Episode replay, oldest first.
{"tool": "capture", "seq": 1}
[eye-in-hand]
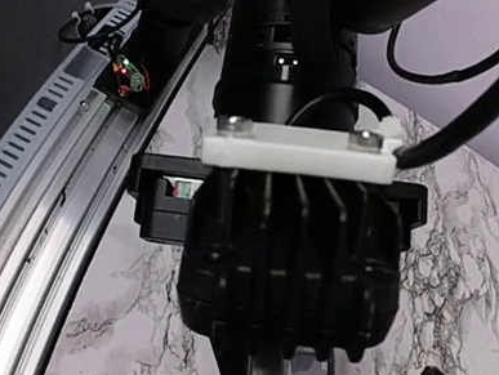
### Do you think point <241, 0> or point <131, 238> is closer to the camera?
point <241, 0>

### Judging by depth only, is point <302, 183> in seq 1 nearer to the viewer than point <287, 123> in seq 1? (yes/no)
Yes

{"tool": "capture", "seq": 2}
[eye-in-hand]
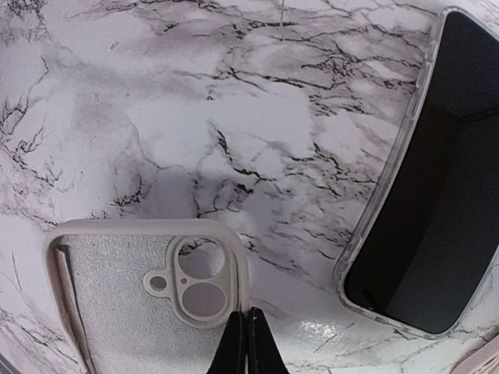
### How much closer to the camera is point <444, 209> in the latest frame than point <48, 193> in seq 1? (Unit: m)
0.289

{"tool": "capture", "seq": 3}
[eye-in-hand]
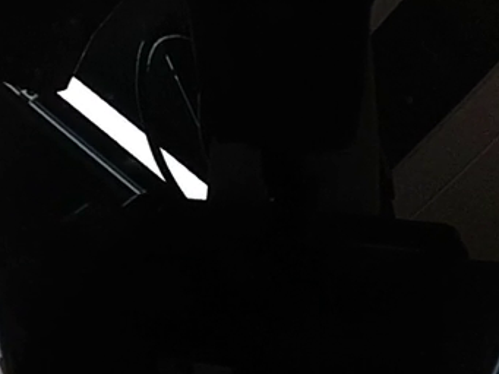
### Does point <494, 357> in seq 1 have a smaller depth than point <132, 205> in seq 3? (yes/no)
No

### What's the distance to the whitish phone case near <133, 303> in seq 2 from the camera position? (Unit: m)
0.103

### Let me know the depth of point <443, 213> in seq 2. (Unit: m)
0.092

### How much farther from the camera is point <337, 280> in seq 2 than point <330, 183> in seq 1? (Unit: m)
0.031

